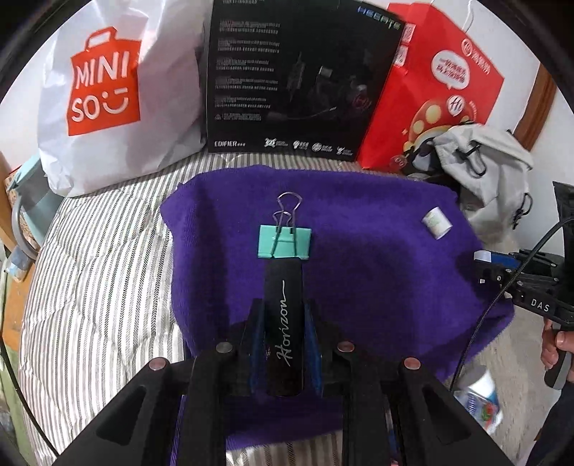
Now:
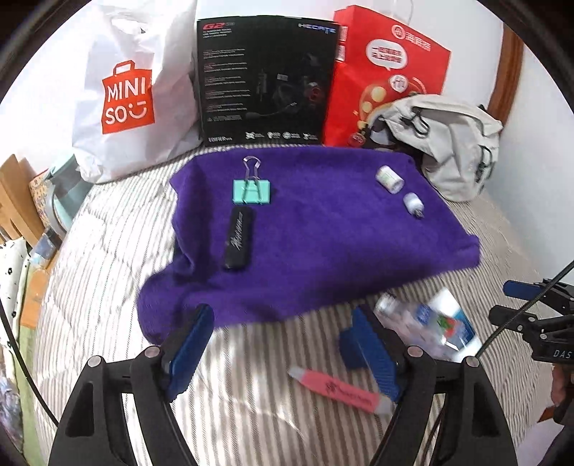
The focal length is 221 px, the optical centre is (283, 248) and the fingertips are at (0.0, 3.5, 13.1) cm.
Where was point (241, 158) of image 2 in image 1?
[265, 183]
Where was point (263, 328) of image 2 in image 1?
[289, 447]
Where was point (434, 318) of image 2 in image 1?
[478, 410]
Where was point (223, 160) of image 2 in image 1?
[240, 186]
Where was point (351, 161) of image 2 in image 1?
[395, 193]
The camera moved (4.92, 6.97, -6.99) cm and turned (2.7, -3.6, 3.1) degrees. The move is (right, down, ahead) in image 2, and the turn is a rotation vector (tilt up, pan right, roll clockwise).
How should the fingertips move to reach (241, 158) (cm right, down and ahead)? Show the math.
In image 1: (265, 183)
Lens distortion: too large to triangulate
Estimated depth ≈ 27.1 cm
Right of the camera ≈ -5.5 cm
Down from the camera ≈ -12.0 cm
From the fingertips = (right, down, depth) − fingertips = (-5.5, -12.0, 27.1) − (0.0, 3.5, 13.1) = (-5.5, -15.5, 14.0) cm
If I closed now, would that point be between the fingertips? no
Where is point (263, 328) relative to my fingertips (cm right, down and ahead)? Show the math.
In image 1: (289, 447)
Lens distortion: too large to triangulate
Estimated depth ≈ 17.3 cm
Right of the camera ≈ -1.7 cm
Down from the camera ≈ 6.6 cm
From the fingertips = (right, down, depth) − fingertips = (-1.7, 6.6, 17.3) − (0.0, 3.5, 13.1) = (-1.7, 3.1, 4.2) cm
If I closed now, would that point be between the fingertips? no
